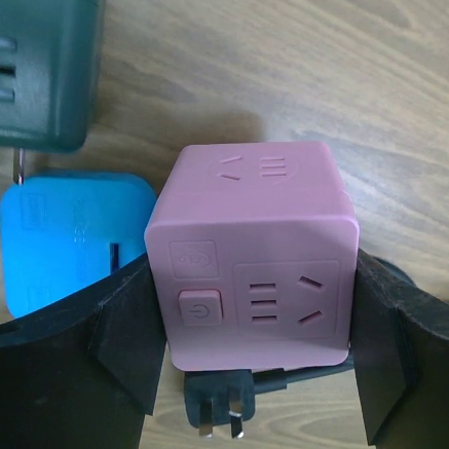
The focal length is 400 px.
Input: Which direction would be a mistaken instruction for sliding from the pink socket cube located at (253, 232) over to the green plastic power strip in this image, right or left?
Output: right
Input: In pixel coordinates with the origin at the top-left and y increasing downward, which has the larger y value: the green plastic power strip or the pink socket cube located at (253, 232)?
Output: the pink socket cube
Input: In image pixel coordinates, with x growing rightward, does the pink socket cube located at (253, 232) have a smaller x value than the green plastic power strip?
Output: no
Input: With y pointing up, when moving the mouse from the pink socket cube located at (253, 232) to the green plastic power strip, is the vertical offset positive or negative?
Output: positive
